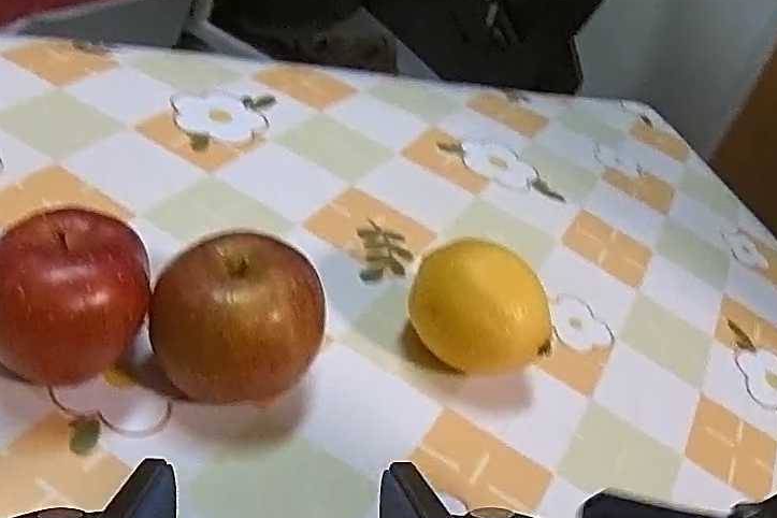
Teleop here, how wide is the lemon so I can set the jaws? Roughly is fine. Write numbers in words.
sixty-one millimetres
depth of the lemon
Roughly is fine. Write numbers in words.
three hundred twenty millimetres
